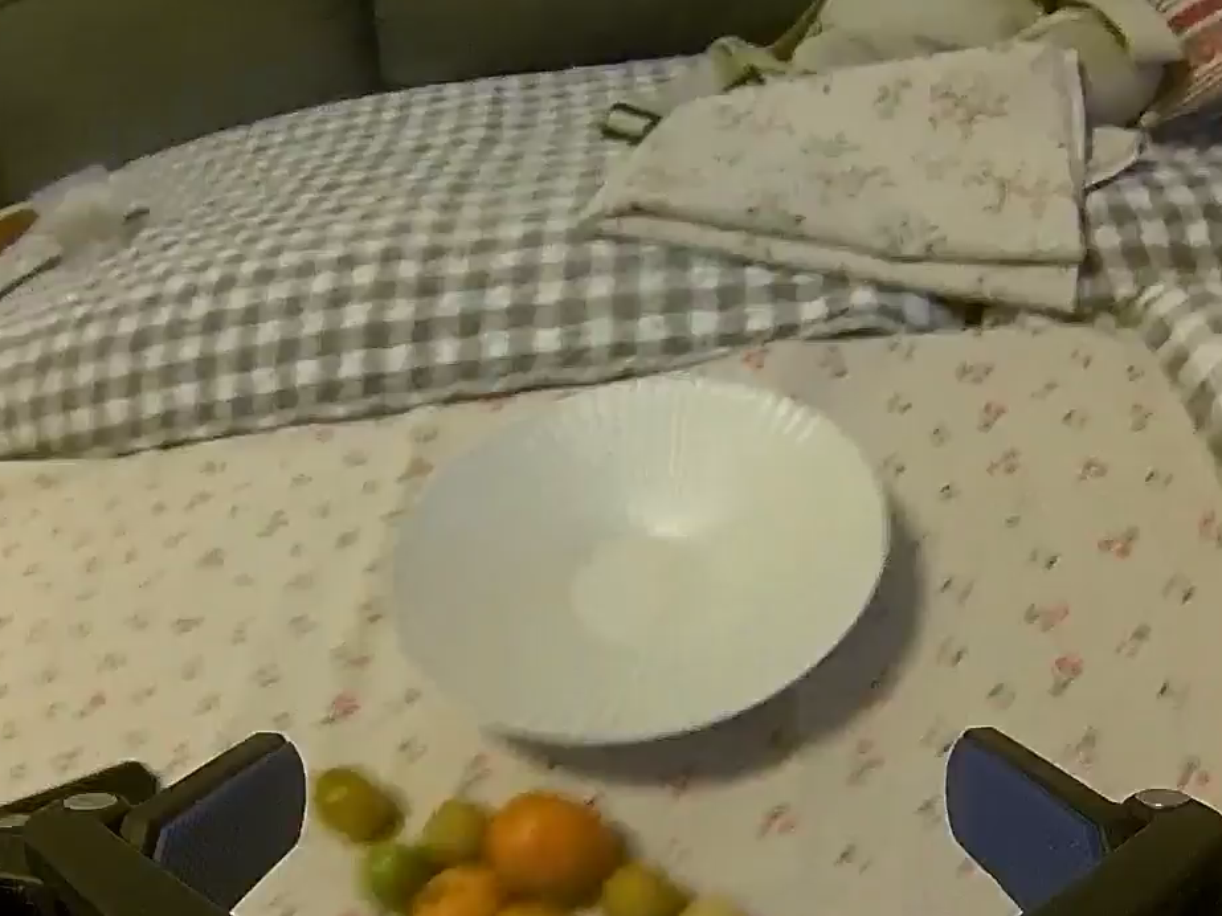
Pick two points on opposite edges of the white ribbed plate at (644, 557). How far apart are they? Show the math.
Actual span ≈ 21.2 cm
Edge pixels: (393, 617), (884, 502)
Apparent span = √((884 - 393)² + (617 - 502)²) = 504 px
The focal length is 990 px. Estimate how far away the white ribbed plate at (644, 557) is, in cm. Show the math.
Depth = focal length · actual span / apparent span = 990 · 21.2 / 504 = 41.6 cm
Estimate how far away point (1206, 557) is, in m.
0.362
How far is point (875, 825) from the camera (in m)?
0.335
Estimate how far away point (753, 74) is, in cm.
77.8
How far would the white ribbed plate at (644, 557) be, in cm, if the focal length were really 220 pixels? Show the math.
Depth = focal length · actual span / apparent span = 220 · 21.2 / 504 = 9.3 cm
